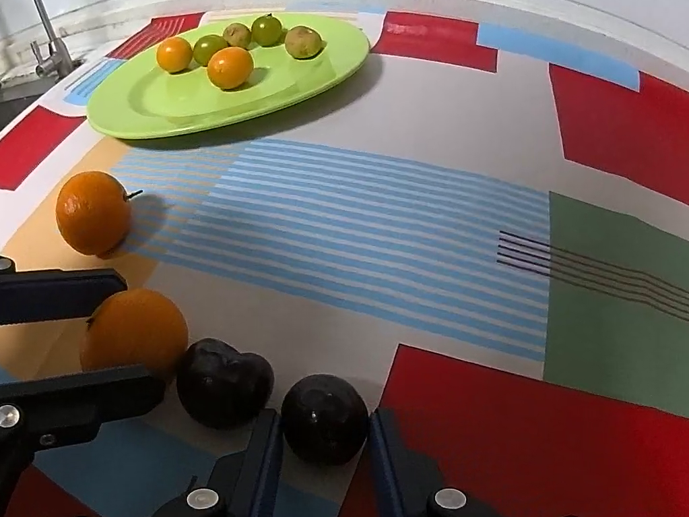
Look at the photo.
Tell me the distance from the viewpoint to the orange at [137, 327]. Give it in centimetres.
About 11.7 centimetres
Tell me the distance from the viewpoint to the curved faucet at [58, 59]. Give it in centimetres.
About 37.5 centimetres
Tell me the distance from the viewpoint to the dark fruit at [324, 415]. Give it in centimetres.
About 10.8 centimetres
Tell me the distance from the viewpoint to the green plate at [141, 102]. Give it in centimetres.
About 26.3 centimetres
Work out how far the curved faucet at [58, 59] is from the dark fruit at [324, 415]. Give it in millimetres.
About 551 millimetres
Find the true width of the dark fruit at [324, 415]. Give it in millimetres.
About 25 millimetres
